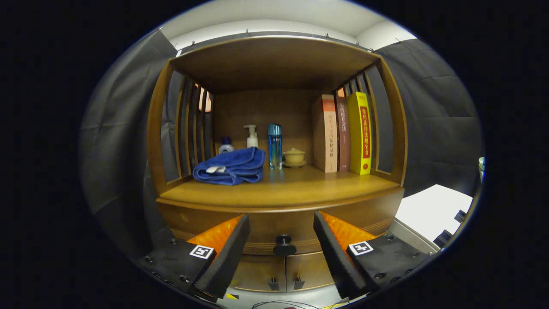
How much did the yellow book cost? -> Can't tell from the photo.
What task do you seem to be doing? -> I seem to be approaching a wooden cabinet, perhaps to handle something in it, but the exact task isn't clear.
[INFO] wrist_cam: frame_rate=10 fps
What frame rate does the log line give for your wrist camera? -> 10 fps
which one is more distant the white pump bottle at <251, 136> or the closed drawer at <266, 225>
Return JSON. -> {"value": "white pump bottle"}
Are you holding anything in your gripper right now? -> No, my gripper is open and empty.
